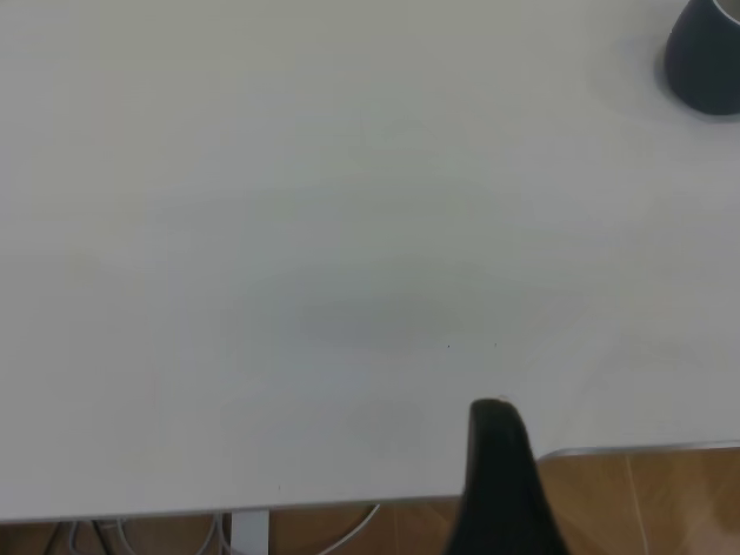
What's the depth of the point at (x=52, y=245) in this frame (centimeters)? Number only.
Answer: 52.0
Range to the point at (x=655, y=208) (centimeters)? Number only.
Answer: 52.6
How far does the camera sit from the point at (x=348, y=430) (centimeters)? Number only.
Answer: 45.8
In this picture, how far from the camera is the point at (x=624, y=231) (centimeters)? Number only.
Answer: 51.8
Is the camera more than 30 centimeters away from the point at (x=706, y=161)?
Answer: yes
